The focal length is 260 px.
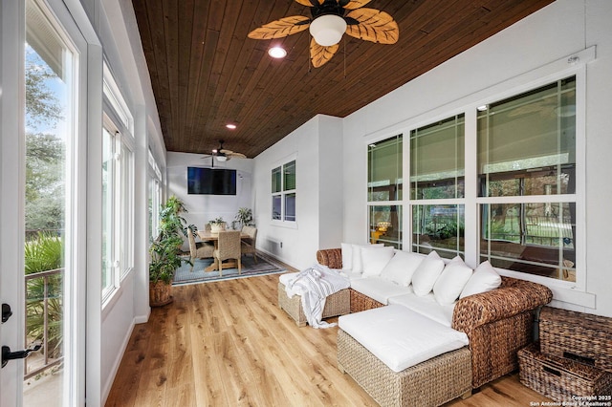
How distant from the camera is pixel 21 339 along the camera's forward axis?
3.22 feet

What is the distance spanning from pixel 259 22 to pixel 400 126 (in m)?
2.19

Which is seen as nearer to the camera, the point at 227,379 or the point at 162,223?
the point at 227,379

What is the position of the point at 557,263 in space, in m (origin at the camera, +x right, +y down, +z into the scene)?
(2.10, 0.50, 2.17)

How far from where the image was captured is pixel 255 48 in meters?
2.65

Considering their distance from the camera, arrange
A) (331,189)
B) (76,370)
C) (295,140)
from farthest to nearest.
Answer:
(295,140)
(331,189)
(76,370)

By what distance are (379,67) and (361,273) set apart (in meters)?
2.59

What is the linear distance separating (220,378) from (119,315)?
107 centimetres

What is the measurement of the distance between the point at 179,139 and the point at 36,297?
6.00 m

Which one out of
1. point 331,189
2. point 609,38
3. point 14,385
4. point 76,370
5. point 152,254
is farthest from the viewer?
point 331,189

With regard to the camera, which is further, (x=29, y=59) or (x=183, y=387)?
(x=183, y=387)

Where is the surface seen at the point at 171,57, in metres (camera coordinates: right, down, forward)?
(-1.47, -1.59, 2.83)

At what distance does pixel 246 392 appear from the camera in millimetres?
1912

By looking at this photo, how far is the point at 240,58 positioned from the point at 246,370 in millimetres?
3082

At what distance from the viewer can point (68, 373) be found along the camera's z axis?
4.79 ft

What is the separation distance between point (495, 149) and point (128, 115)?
12.5 feet

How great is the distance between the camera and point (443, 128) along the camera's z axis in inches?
121

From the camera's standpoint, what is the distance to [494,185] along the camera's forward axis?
101 inches

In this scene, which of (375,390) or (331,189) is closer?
(375,390)

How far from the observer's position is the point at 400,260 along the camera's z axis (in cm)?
309

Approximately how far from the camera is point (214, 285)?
448 cm

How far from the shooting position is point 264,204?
7613 mm

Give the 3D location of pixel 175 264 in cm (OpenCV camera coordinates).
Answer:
(-185, 86, 367)
